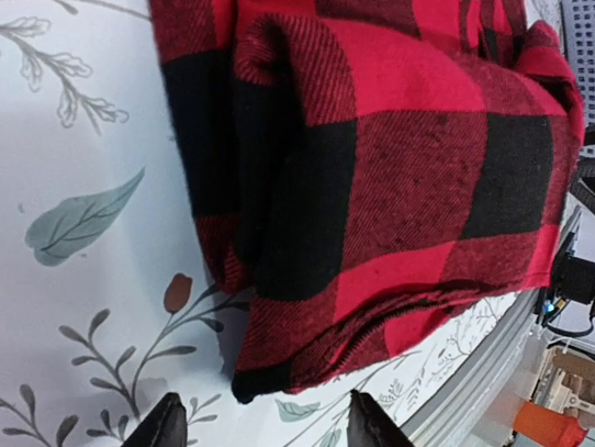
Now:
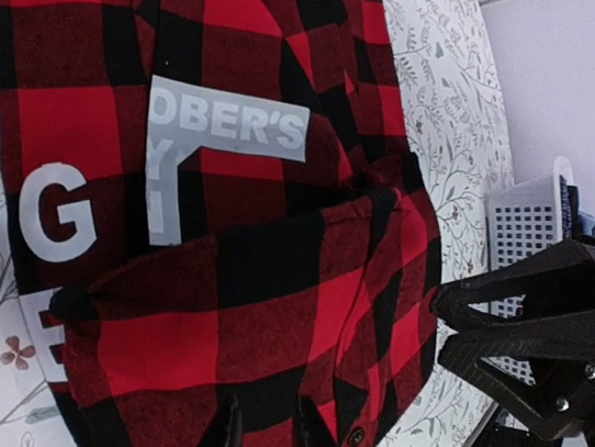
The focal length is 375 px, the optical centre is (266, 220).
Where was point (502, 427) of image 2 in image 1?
[573, 257]
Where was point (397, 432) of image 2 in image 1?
hidden
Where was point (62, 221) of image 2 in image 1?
out of view
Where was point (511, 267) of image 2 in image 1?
moved
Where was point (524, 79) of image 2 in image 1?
out of view
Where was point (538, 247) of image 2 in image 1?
out of view
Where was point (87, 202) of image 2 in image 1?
out of view
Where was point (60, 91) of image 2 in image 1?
out of view
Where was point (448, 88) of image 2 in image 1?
out of view
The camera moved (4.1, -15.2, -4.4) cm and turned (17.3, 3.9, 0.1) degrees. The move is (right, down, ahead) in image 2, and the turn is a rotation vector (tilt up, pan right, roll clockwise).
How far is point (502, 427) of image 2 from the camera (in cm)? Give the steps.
Match in image 1: (573, 257)
Lens distortion: too large to triangulate
Estimated depth ≈ 45.3 cm
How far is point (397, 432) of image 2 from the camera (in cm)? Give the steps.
Match in image 1: hidden, so can't triangulate
Estimated depth ≈ 28.2 cm
